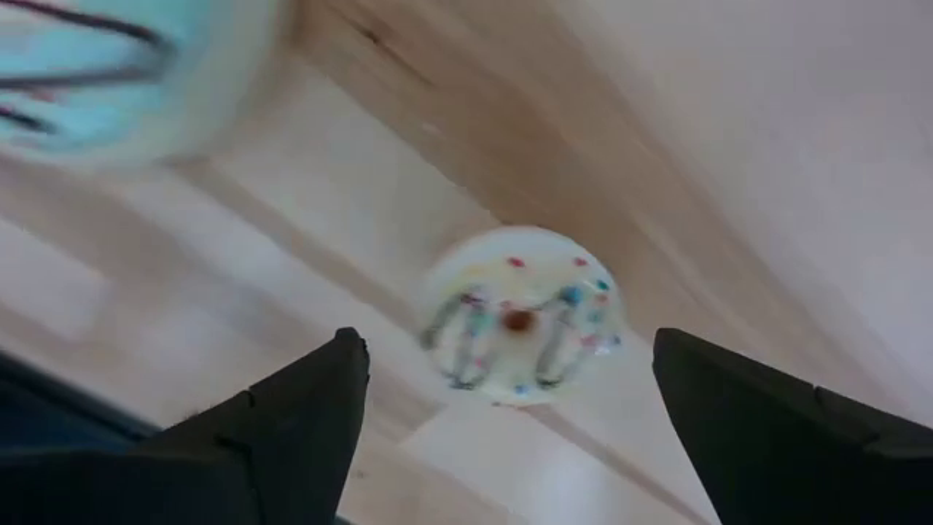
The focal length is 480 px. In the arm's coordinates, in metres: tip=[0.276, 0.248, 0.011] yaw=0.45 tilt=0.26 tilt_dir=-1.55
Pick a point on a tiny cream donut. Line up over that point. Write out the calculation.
Tiny cream donut: pixel (518, 312)
Going straight down, the gripper lands at: (515, 337)
Offset right in the image ≈ 0.000 m
Offset up in the image ≈ 0.008 m
Image right, in the arm's axes = (cos(yaw), sin(yaw)) = (cos(0.45), sin(0.45)) = (0.900, 0.435)
Image up, in the arm's axes = (-sin(yaw), cos(yaw)) = (-0.435, 0.900)
Move = offset right × image right + offset up × image up = 0.000 × (0.900, 0.435) + 0.008 × (-0.435, 0.900) = (-0.003, 0.007) m
New position = tip + move = (0.276, 0.248) + (-0.003, 0.007) = (0.273, 0.255) m
Distance to move = √((-0.003)² + 0.007²) = 0.008 m
Already lined up (within 0.02 m)? 0.008 < 0.02, so yes
